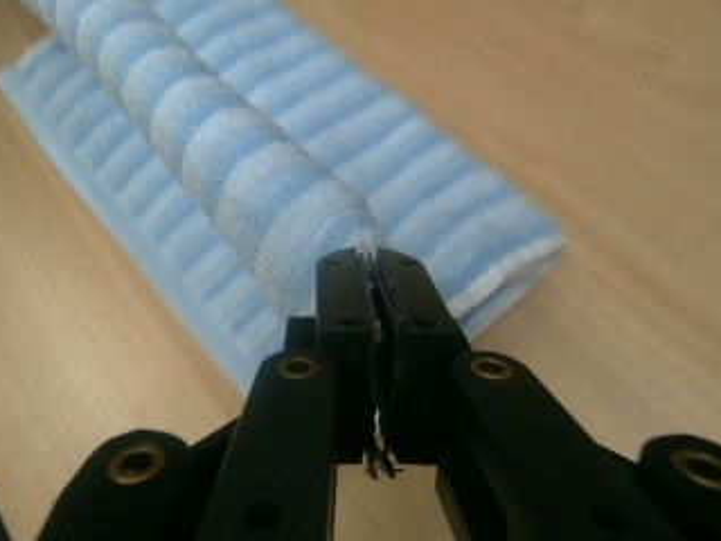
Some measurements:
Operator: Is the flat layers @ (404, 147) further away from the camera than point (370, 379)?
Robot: Yes.
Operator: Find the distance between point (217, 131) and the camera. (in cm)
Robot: 17 cm.
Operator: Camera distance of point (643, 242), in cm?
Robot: 21 cm.
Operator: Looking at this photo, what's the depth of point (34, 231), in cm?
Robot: 21 cm.
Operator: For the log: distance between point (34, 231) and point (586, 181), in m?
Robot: 0.24 m.
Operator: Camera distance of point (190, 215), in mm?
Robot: 206 mm.
